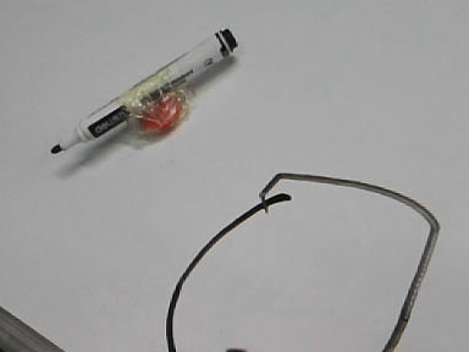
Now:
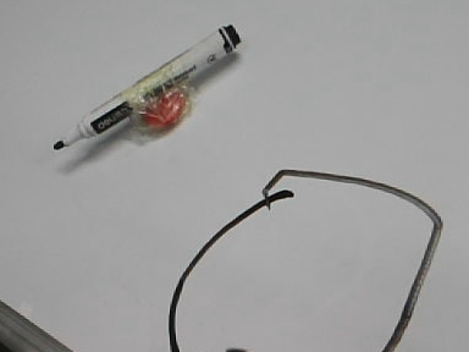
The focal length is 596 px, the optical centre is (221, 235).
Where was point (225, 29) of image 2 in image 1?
[221, 34]
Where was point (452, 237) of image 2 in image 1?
[449, 240]
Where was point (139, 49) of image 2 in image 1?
[137, 53]
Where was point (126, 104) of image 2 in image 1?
[123, 108]
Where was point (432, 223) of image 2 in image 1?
[429, 225]
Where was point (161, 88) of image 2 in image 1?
[158, 92]
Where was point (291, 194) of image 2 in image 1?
[288, 198]
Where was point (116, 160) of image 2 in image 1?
[114, 164]
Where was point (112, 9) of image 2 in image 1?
[110, 13]
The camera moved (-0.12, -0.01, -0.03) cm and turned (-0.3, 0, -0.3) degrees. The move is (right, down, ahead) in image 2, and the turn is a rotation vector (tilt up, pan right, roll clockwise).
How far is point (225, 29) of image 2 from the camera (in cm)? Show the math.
Match in image 1: (221, 34)
Lens distortion: small
With the camera's turn undone = (221, 34) rotated by (0.3, 0, 0.3) degrees = (222, 31)
Parallax in x = 222 - 225 = -3 px, too small to triangulate
Depth ~ 37.0 cm
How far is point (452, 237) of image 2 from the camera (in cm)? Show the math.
Match in image 1: (449, 240)
Lens distortion: small
With the camera's turn undone = (449, 240) rotated by (0.3, 0, 0.3) degrees = (449, 238)
Parallax in x = 449 - 452 = -3 px, too small to triangulate
Depth ~ 28.9 cm
